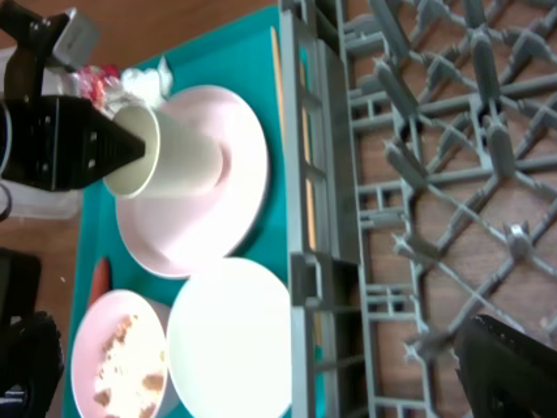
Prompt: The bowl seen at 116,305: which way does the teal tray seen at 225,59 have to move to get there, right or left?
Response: left

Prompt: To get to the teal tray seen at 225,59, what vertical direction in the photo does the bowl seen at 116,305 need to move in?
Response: up

